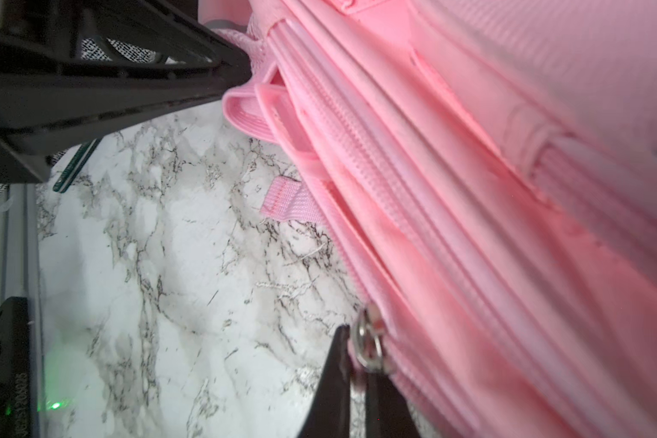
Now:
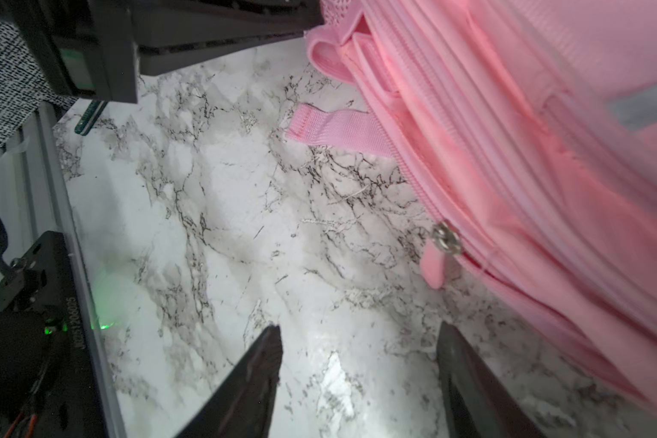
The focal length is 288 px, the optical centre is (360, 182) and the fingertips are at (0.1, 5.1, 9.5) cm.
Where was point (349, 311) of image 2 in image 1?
[299, 395]
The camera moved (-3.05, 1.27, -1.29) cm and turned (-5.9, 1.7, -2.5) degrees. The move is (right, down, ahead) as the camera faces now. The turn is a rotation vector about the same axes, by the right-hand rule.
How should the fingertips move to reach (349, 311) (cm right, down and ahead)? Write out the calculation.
In image 1: (299, 395)
Lens distortion: small
Without the rotation = (299, 395) rotated by (5.9, -1.7, 2.5) degrees = (286, 351)
Disparity in x = 286 - 349 = -63 px
Pixels from centre = 286 - 360 = -74 px
Depth = (focal length * move right - pixels from centre * move ahead) / disparity = (288 * (-3.05) - (-74) * (-1.29)) / (-63) = (-878.4 - 95.46) / (-63) = -973.86 / (-63) = 15.5 cm
Right of the camera ~ -0.6 cm
Down from the camera ~ 6.5 cm
From the fingertips = (right, down, depth) - fingertips = (-0.6, 6.5, 15.5) - (0.1, 5.1, 9.5) = (-0.7, 1.4, 6.0) cm
Between the fingers? no
